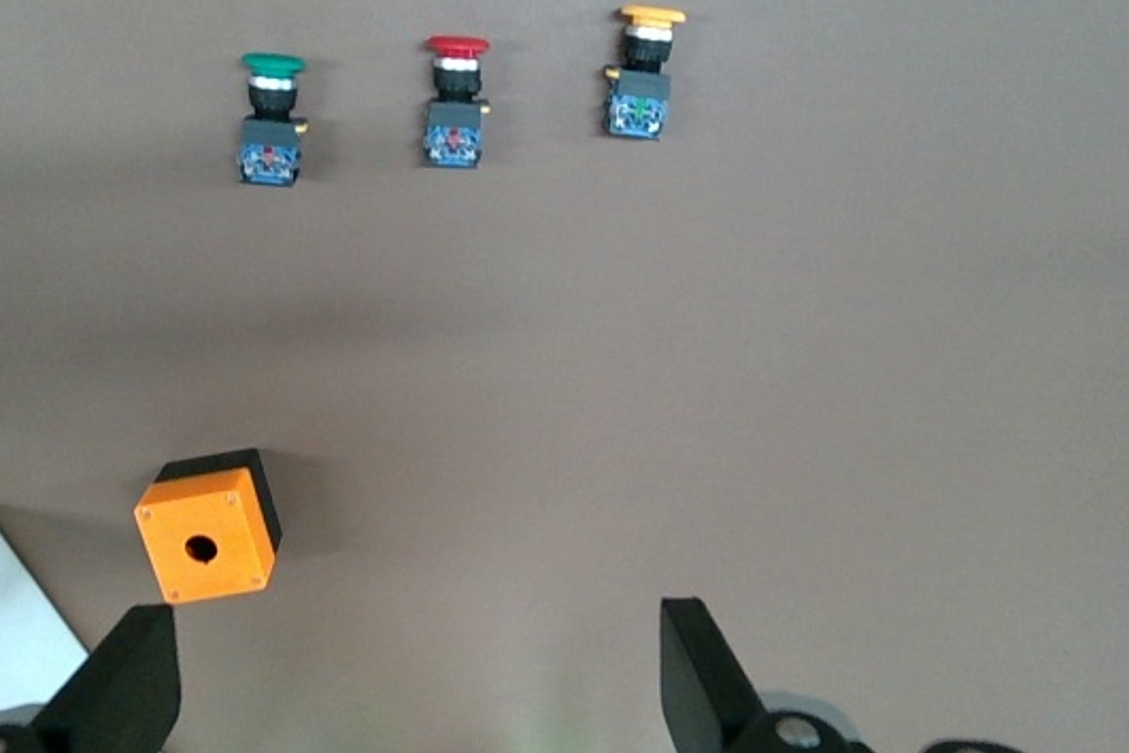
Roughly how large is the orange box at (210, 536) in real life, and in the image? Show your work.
Actual span ≈ 9.9 cm
Edge pixels: (194, 457), (222, 595)
Apparent span = √((222 - 194)² + (595 - 457)²) = 141 px
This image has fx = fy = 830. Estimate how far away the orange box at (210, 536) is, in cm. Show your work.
Depth = focal length × actual span / apparent span = 830 × 9.9 / 141 = 58.3 cm
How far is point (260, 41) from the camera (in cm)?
51.3
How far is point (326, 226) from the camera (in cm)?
55.1
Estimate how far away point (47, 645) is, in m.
0.60
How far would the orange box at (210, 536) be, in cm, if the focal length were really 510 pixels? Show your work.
Depth = focal length × actual span / apparent span = 510 × 9.9 / 141 = 35.8 cm
